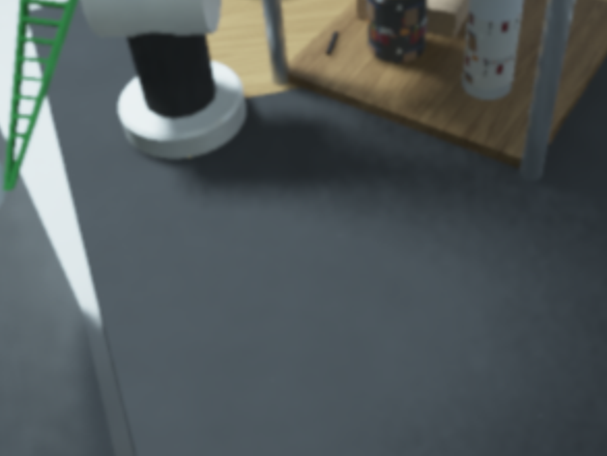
- the jar at (396,11) observed depth: 0.86 m
- the point at (454,19) z distance from camera: 0.92 m
- measured depth of the bottle at (494,23): 0.79 m
